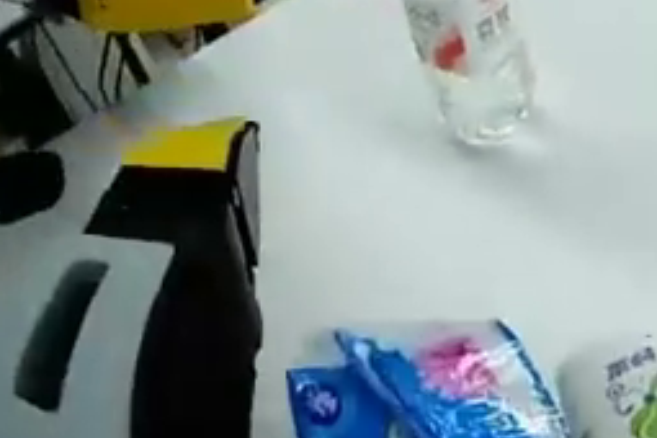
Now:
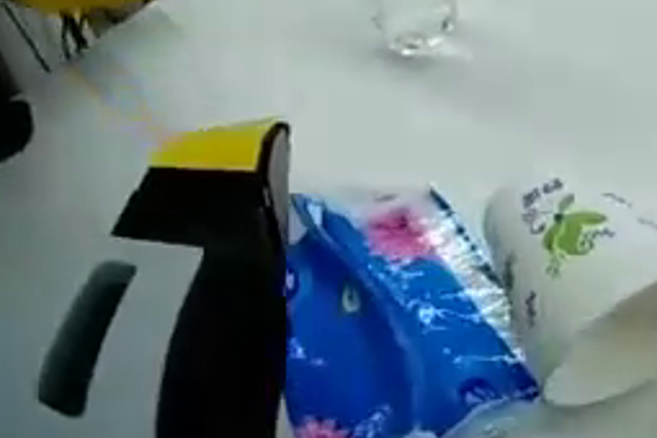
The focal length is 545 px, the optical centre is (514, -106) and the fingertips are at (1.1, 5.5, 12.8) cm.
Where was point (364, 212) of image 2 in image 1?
[418, 341]
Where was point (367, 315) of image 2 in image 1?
out of view
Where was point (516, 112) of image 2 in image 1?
[598, 222]
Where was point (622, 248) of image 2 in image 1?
out of view
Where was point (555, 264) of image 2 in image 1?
out of view
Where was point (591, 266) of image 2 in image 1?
out of view
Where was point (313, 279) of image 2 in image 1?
[357, 408]
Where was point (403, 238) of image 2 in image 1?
[460, 372]
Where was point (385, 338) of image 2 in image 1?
out of view
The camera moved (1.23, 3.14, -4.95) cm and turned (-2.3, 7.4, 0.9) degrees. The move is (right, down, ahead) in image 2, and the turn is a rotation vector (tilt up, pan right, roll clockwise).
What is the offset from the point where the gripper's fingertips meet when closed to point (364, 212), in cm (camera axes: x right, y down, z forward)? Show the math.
Match in image 1: (418, 341)
Lens distortion: too large to triangulate
Depth by eye ~ 22.9 cm
Right of the camera ~ -7.4 cm
Down from the camera ~ 15.7 cm
From the fingertips = (right, down, depth) - fingertips = (-7.4, 15.7, 22.9) - (1.1, 5.5, 12.8) = (-8.5, 10.2, 10.1) cm
Would closing now pinch that exact spot? no
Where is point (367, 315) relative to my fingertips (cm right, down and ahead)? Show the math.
Match in image 1: out of view, so can't triangulate
Depth by eye ~ 16.4 cm
Right of the camera ~ -5.9 cm
Down from the camera ~ 16.9 cm
From the fingertips = (right, down, depth) - fingertips = (-5.9, 16.9, 16.4) - (1.1, 5.5, 12.8) = (-7.0, 11.4, 3.6) cm
Would closing now pinch that exact spot? no
